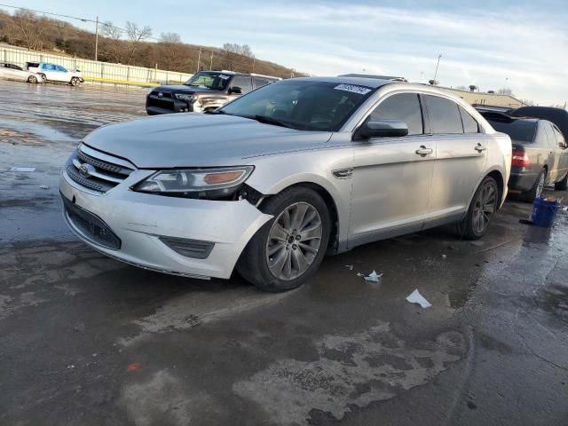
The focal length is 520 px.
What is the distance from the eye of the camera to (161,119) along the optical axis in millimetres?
4570

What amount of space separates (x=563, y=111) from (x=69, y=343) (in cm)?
1408

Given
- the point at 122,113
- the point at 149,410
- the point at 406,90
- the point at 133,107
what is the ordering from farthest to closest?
the point at 133,107 → the point at 122,113 → the point at 406,90 → the point at 149,410

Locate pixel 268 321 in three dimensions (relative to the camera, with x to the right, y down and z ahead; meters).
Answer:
(-0.11, 0.75, 3.56)

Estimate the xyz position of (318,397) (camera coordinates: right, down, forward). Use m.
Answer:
(0.18, 0.98, 2.75)

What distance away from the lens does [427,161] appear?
199 inches

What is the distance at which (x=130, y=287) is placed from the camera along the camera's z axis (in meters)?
3.85

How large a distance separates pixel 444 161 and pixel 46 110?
14.6 meters

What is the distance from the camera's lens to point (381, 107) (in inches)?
186

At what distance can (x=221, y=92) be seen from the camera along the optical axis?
14531 millimetres

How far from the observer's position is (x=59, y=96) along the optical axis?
78.5ft

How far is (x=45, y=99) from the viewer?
20.8 m

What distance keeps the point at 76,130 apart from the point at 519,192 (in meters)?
9.91

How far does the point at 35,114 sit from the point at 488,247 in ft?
43.1

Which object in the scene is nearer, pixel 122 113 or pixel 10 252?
pixel 10 252

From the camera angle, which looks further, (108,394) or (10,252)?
(10,252)

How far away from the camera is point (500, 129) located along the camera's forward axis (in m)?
9.63

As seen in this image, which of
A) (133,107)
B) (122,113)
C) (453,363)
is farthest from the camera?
(133,107)

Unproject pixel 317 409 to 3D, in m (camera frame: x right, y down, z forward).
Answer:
(0.17, 1.01, 2.65)

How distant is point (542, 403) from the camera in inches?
115

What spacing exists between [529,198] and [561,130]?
5065mm

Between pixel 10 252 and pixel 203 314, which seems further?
pixel 10 252

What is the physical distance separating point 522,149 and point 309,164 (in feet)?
20.5
